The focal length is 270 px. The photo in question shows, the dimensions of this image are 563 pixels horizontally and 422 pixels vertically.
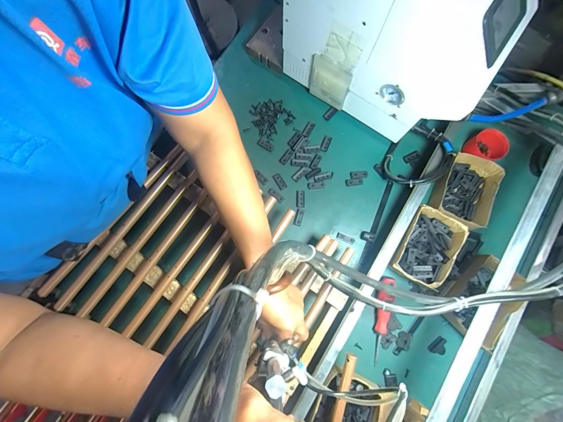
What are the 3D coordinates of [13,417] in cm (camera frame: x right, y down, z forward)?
(-41.6, 32.0, 41.3)

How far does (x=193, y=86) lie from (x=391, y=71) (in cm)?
34.1

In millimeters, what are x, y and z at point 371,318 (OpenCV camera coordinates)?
(177, 212, 525)

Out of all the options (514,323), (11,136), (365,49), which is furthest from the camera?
(514,323)

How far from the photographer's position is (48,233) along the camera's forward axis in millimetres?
287

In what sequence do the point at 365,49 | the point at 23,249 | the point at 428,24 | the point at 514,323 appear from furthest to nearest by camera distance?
the point at 514,323, the point at 365,49, the point at 428,24, the point at 23,249

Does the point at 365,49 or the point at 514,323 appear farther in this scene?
the point at 514,323

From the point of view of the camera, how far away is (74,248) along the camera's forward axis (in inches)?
16.30

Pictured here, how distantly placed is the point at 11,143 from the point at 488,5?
535 mm

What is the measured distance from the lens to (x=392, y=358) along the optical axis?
0.51 m

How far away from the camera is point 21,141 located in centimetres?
20.9

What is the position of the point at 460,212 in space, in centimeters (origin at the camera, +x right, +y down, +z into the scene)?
(36.7, 0.2, 54.8)

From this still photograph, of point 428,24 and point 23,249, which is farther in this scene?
point 428,24

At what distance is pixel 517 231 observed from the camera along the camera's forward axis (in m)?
0.41

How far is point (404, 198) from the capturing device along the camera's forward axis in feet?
1.76

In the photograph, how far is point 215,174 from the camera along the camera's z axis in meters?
0.35

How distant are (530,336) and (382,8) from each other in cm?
90.2

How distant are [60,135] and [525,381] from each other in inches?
38.65

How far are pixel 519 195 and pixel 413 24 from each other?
1.495 ft

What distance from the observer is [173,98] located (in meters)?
0.27

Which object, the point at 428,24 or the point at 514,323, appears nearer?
the point at 428,24

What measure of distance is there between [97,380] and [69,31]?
0.29m

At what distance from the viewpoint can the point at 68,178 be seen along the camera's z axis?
260 millimetres
